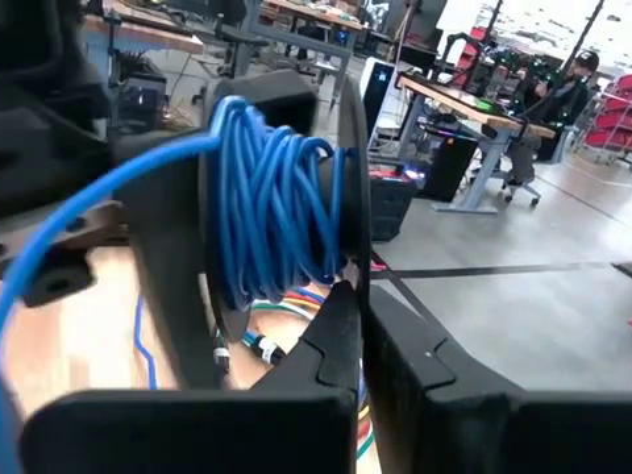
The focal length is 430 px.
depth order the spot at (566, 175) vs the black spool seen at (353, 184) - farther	the spot at (566, 175)
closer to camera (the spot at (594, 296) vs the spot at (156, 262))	the spot at (156, 262)
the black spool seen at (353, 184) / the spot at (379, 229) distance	234 cm
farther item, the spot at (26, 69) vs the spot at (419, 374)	the spot at (26, 69)
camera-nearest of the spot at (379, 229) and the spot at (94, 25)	the spot at (94, 25)
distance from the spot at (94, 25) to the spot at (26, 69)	179 cm
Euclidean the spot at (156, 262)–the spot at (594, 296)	306 cm
